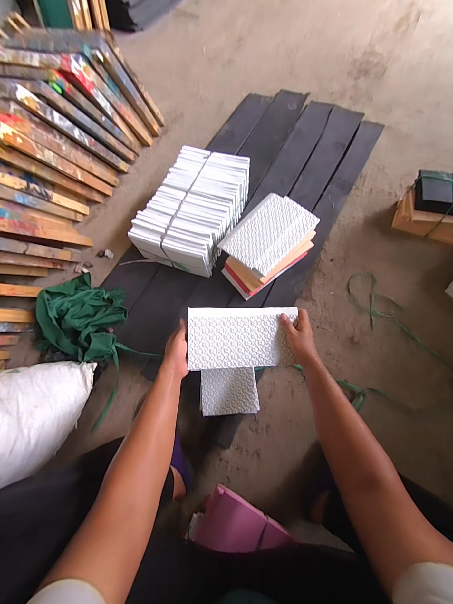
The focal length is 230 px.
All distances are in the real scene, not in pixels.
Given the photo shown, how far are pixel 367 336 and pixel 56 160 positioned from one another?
1.213 metres

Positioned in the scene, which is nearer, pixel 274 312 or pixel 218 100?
pixel 274 312

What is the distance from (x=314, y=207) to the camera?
3.127 feet

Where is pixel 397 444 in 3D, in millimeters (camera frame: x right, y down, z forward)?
(481, 403, 648)

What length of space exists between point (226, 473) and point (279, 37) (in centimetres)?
224.4

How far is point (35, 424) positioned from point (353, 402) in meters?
0.867

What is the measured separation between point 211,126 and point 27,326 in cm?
123.8

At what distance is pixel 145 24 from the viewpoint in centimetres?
148.6

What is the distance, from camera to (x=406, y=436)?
65.3 centimetres

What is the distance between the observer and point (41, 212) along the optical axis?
858 millimetres

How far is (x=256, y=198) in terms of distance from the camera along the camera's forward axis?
0.987 m

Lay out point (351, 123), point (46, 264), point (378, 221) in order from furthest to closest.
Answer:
point (351, 123)
point (378, 221)
point (46, 264)

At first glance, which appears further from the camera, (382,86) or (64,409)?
(382,86)

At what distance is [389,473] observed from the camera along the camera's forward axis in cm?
34.8

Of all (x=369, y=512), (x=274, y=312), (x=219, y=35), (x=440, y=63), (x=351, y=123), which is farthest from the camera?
(x=219, y=35)

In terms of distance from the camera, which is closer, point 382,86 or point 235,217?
point 235,217

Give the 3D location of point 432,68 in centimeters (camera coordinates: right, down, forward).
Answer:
(109.0, -123.2, 121.2)

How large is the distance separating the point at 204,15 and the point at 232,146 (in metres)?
1.293

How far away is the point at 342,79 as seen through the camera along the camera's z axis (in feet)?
4.009

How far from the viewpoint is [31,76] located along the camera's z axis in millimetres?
699

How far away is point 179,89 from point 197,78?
5.42 inches

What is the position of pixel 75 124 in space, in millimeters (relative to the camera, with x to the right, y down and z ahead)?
(-530, -621, 805)

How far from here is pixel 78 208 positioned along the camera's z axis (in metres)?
0.982
